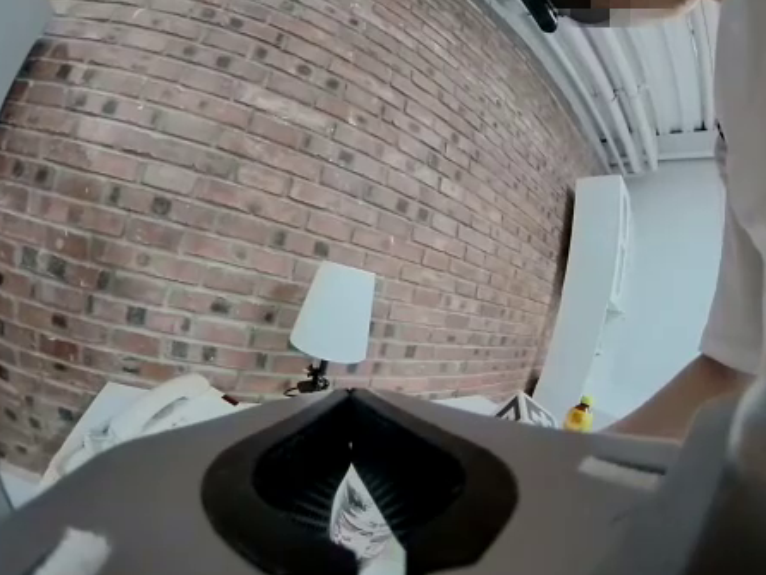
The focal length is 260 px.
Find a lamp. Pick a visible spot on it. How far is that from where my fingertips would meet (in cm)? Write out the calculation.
Where the fingertips would meet: pixel (372, 383), depth ≈ 11.0 cm
Lamp: pixel (334, 320), depth ≈ 46.3 cm
Forward = object depth - fingertip depth = 46.3 - 11.0 = 35.3 cm
Right of the fingertips ≈ -4.6 cm
Down from the fingertips ≈ 4.7 cm
Total distance = sqrt(forward^2 + right^2 + down^2) = sqrt(35.3^2 + (-4.6)^2 + 4.7^2) = 35.9 cm
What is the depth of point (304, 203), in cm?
59.0
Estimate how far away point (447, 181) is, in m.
0.791
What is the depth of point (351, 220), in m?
0.648
